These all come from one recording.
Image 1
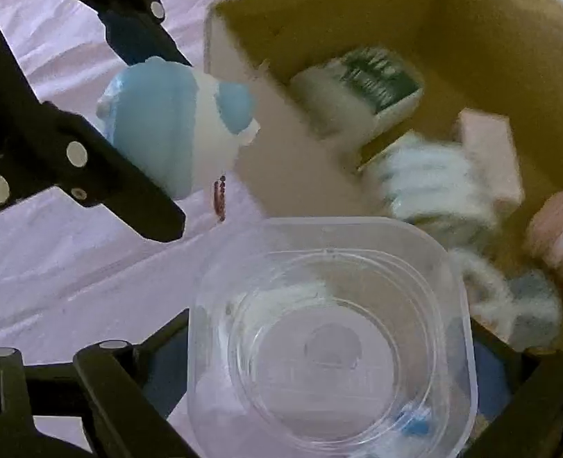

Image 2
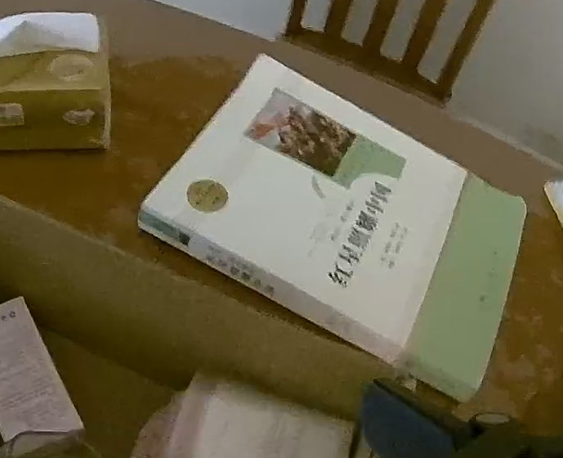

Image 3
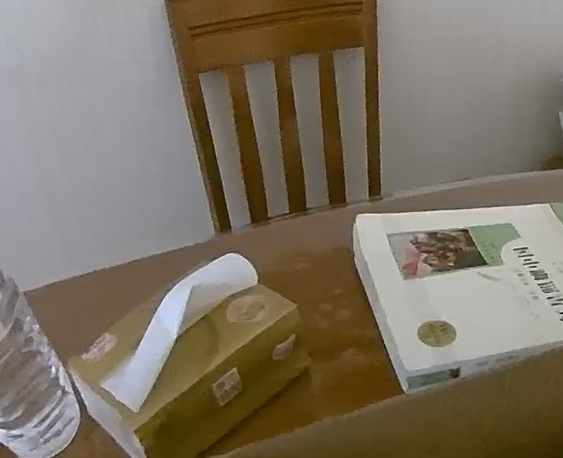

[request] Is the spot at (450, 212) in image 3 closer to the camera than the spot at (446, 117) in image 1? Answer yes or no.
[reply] No.
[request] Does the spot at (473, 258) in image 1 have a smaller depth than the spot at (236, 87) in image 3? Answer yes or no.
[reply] Yes.
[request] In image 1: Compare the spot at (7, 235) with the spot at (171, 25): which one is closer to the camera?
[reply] spot at (7, 235)
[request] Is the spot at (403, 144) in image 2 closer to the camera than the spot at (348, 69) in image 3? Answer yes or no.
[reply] Yes.
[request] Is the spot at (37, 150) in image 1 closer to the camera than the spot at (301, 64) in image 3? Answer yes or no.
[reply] Yes.
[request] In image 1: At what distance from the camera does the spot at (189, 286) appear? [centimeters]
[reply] 29.8
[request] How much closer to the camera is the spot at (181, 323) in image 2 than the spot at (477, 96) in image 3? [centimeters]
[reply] 98.7
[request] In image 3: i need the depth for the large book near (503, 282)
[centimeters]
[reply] 41.9
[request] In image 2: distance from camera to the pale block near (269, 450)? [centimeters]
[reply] 25.0
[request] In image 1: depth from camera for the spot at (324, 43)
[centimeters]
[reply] 35.5
